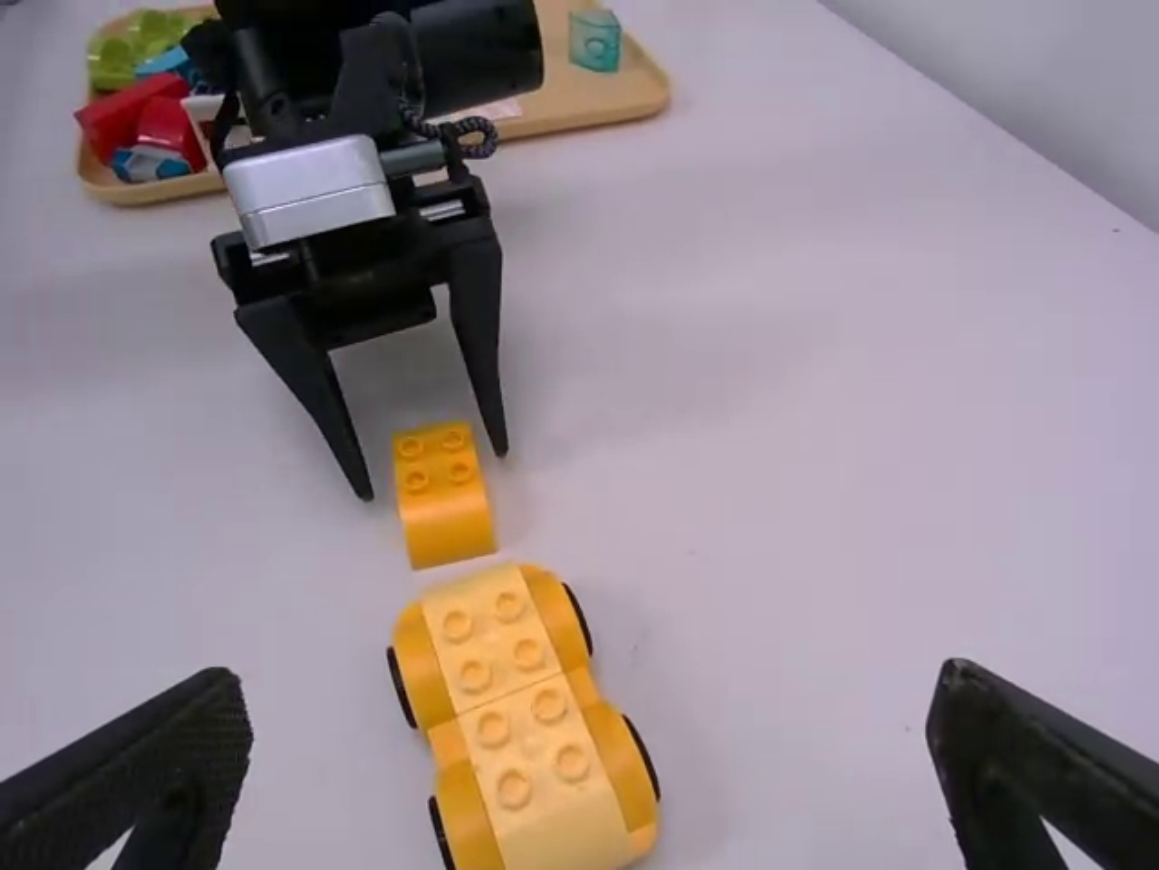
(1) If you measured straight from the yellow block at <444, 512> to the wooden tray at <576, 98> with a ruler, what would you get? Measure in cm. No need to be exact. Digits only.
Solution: 36
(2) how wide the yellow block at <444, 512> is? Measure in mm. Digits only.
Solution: 30
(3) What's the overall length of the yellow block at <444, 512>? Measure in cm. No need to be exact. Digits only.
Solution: 5
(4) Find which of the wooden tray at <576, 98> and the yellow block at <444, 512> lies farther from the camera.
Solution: wooden tray
